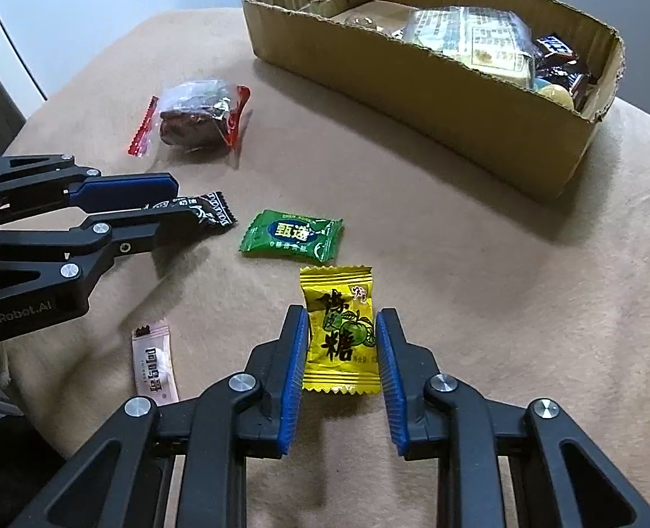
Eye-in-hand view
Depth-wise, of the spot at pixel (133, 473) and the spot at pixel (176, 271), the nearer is the spot at pixel (133, 473).
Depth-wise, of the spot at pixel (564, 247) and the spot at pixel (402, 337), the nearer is the spot at pixel (402, 337).
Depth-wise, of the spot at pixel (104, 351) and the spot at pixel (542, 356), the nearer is the spot at pixel (542, 356).
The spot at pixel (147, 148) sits 21.6 centimeters from the camera.
